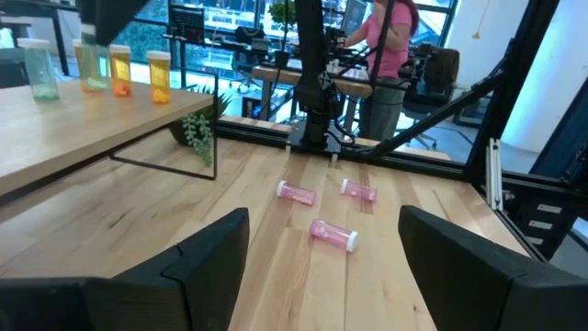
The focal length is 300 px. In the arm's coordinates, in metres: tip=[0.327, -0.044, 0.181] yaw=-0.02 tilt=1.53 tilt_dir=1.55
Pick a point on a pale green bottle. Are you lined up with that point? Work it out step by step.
Pale green bottle: at (37, 70)
Going straight down, the gripper lands: below the picture
Gap right in the picture ≈ -0.295 m
Gap up in the picture ≈ 0.238 m
Picture right, in the arm's axes = (cos(yaw), sin(yaw)) = (cos(-0.02), sin(-0.02)) = (1.000, -0.020)
Picture up, in the arm's axes = (-sin(yaw), cos(yaw)) = (0.020, 1.000)
Move = gap right · picture right + gap up · picture up = -0.295 · (1.000, -0.020) + 0.238 · (0.020, 1.000) = (-0.290, 0.244) m
New position = tip + move = (0.327, -0.044) + (-0.290, 0.244) = (0.037, 0.200) m
Length of the move = √((-0.290)² + 0.244²) = 0.379 m
Lined up (within 0.02 m)? 0.379 ≥ 0.02, so no
